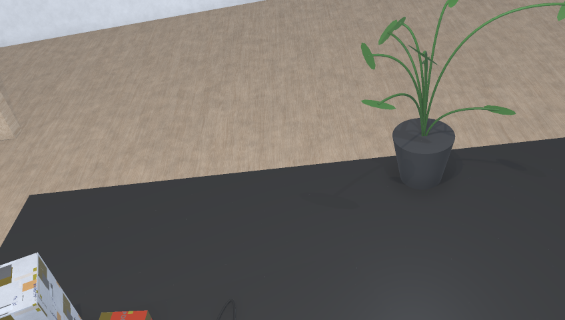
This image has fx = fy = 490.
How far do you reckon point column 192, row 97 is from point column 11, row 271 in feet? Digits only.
6.4
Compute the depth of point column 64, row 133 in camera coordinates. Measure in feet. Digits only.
8.1
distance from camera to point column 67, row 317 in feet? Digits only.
2.4
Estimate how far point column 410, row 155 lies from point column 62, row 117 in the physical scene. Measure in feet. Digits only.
7.2
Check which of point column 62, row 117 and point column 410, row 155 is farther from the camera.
point column 62, row 117
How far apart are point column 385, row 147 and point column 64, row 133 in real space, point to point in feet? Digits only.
5.2
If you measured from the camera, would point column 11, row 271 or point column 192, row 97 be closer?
point column 11, row 271
